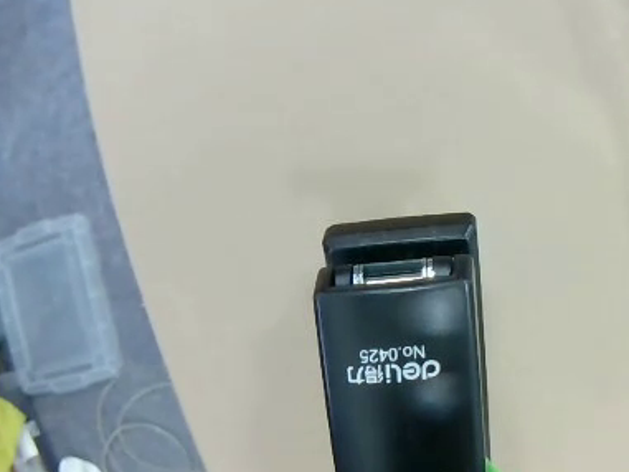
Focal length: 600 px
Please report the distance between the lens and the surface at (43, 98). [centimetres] 145.5 centimetres.
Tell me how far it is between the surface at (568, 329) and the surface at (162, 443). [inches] 48.5 inches.
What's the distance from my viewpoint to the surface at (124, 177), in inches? 15.4 inches.
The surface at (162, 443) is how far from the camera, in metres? 1.371 metres.
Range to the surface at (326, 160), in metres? 0.371 metres.
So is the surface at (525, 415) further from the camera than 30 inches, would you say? No.
